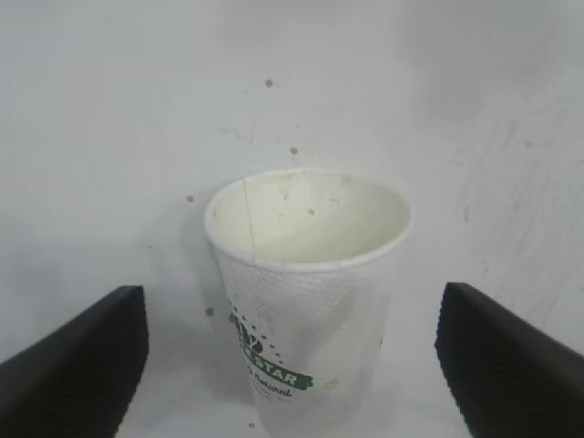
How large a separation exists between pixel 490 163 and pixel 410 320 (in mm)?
92

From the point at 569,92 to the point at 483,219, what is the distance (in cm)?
6.5

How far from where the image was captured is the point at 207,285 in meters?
0.262

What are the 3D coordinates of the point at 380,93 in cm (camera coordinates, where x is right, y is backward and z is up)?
(3.7, -21.2, 5.1)

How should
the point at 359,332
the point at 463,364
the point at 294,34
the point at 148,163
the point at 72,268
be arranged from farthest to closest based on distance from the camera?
the point at 72,268
the point at 148,163
the point at 294,34
the point at 359,332
the point at 463,364

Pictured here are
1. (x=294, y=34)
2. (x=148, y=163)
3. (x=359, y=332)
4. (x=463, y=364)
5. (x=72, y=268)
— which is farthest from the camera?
(x=72, y=268)

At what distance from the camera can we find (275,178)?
23.1cm

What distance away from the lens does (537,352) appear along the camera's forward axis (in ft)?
0.281

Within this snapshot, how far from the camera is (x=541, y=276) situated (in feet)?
0.757

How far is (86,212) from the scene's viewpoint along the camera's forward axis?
256mm

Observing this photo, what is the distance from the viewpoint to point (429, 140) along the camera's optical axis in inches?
8.50

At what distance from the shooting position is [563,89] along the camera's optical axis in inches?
7.89

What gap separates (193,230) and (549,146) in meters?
0.175

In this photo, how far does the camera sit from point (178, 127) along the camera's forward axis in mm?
232

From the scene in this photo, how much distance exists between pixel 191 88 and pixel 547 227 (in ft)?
0.589

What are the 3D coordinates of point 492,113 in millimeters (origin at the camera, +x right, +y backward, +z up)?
(85, -208, 41)

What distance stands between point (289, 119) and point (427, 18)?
73mm

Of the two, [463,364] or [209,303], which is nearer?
[463,364]

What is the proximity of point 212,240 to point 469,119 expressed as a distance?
0.409ft

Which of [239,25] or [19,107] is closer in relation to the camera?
[239,25]

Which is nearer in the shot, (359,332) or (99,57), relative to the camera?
(359,332)

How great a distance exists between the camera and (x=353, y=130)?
0.721 feet

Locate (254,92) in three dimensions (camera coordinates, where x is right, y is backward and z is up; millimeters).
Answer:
(-20, -221, 53)
